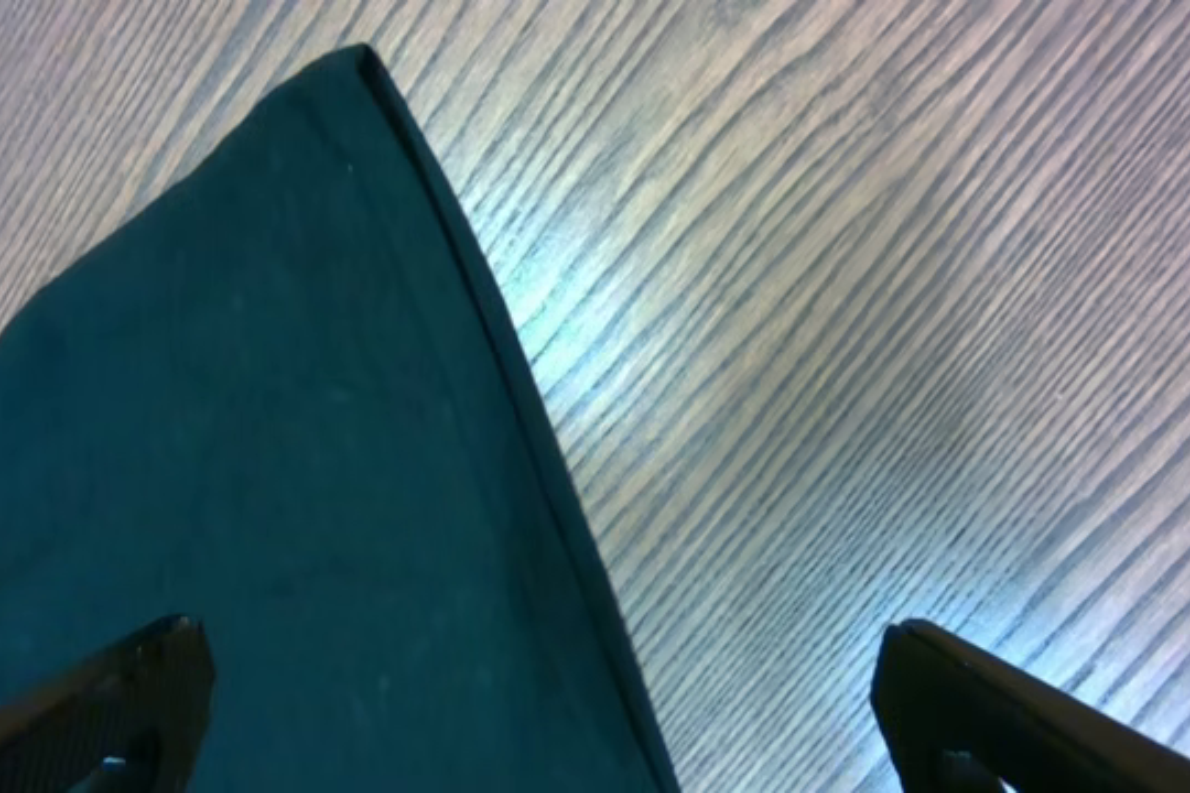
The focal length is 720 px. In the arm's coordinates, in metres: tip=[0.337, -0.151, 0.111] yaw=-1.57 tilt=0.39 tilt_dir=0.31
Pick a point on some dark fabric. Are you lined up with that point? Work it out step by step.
Dark fabric: pixel (236, 443)
Spot straight below the gripper: (593, 488)
Offset right in the image ≈ -0.113 m
Offset up in the image ≈ 0.011 m
Image right, in the arm's axes = (cos(yaw), sin(yaw)) = (cos(-1.57), sin(-1.57)) = (0.001, -1.000)
Image up, in the arm's axes = (-sin(yaw), cos(yaw)) = (1.000, 0.001)
Move = offset right × image right + offset up × image up = -0.113 × (0.001, -1.000) + 0.011 × (1.000, 0.001) = (0.011, 0.113) m
Target = tip + move = (0.337, -0.151) + (0.011, 0.113) = (0.348, -0.038) m
Length of the move = √(0.011² + 0.113²) = 0.114 m
Lined up (within 0.02 m)? 0.114 ≥ 0.02, so no
